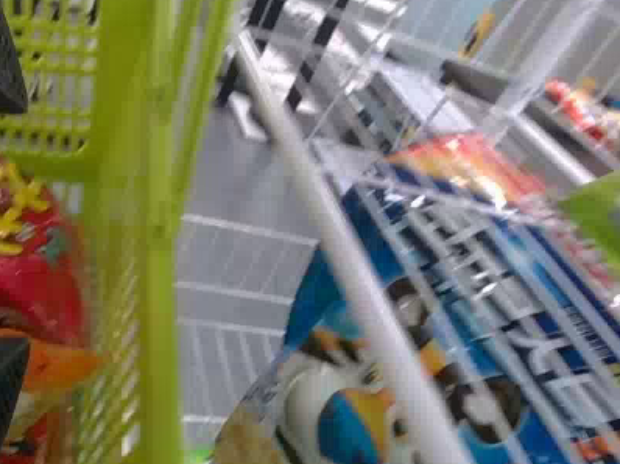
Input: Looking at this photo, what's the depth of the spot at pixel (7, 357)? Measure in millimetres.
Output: Looks like 141 millimetres.
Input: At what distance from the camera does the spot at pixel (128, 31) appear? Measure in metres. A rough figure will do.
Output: About 0.37 metres.
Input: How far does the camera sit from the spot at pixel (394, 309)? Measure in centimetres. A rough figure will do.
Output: The spot at pixel (394, 309) sits about 39 centimetres away.
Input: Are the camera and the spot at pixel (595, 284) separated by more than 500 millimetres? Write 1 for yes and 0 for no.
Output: 0
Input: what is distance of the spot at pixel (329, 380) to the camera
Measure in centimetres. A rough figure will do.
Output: Estimated at 40 centimetres.
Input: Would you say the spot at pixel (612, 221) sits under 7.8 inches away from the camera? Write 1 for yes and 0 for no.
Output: 0
